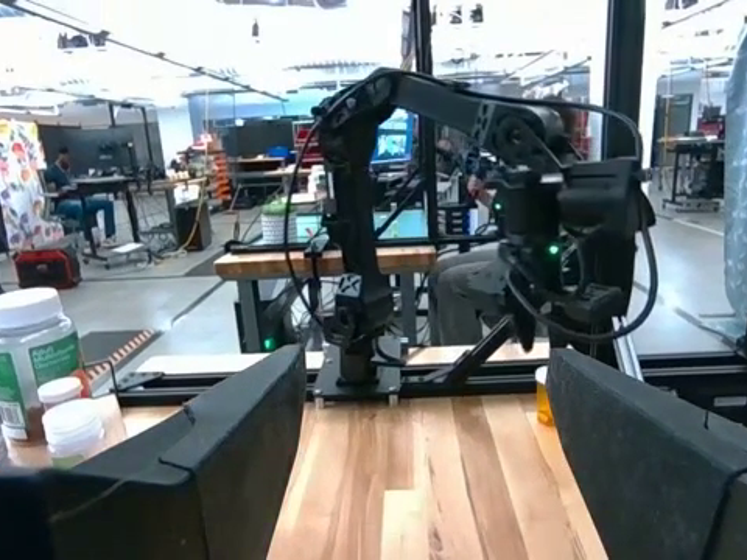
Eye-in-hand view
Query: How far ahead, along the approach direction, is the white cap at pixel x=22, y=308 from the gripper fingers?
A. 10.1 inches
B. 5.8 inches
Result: A
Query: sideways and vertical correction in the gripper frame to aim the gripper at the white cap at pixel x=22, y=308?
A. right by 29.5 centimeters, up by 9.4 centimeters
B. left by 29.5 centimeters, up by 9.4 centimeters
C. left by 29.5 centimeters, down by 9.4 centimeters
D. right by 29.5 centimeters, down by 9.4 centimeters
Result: C
